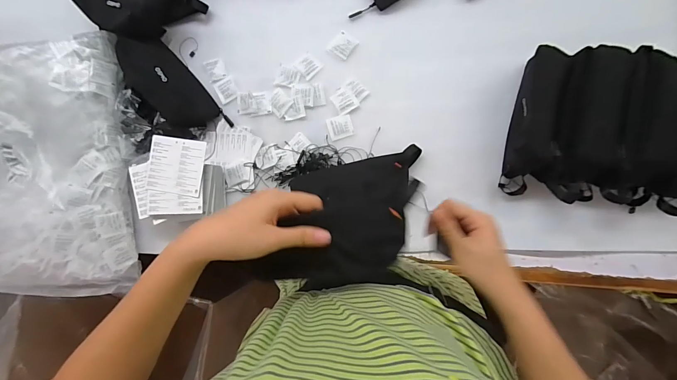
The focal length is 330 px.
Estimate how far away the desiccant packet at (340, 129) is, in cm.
56.5
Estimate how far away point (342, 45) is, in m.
0.574
